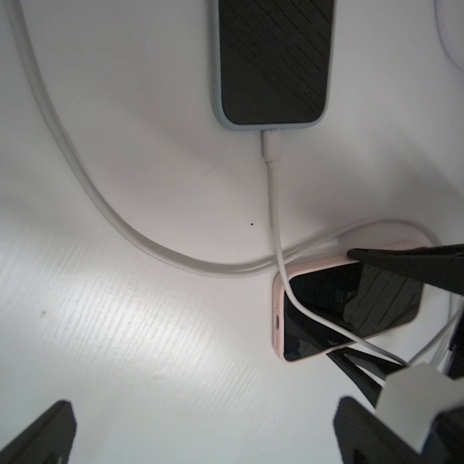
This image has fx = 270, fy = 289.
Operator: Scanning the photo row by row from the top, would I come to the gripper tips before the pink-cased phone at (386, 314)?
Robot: No.
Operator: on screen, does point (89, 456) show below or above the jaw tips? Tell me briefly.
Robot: In the shot, point (89, 456) is below the jaw tips.
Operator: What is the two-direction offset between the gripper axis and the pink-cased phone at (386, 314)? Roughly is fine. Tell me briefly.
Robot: It's 161 millimeters to the right and 71 millimeters down.
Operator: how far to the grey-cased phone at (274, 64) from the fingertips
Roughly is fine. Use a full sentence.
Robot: The gap between the jaw tips and the grey-cased phone at (274, 64) is about 167 millimeters.
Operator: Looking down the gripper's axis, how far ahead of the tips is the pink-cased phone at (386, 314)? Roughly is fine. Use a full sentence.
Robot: The axial distance from the jaws to the pink-cased phone at (386, 314) is 134 millimeters.
